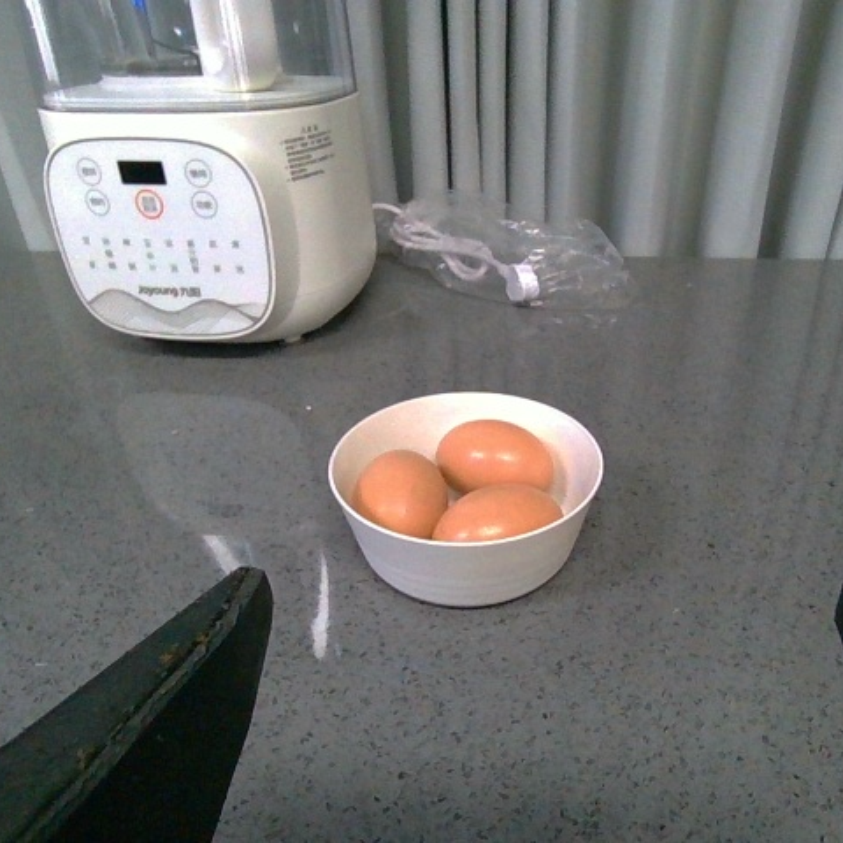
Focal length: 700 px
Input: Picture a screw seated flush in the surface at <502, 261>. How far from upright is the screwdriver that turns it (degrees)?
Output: 62
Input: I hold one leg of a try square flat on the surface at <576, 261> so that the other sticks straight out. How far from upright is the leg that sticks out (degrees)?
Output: 53
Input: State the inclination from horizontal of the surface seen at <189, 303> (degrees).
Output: 89
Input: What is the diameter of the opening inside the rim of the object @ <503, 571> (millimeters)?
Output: 108
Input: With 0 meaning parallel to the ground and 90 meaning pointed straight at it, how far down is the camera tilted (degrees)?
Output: 30
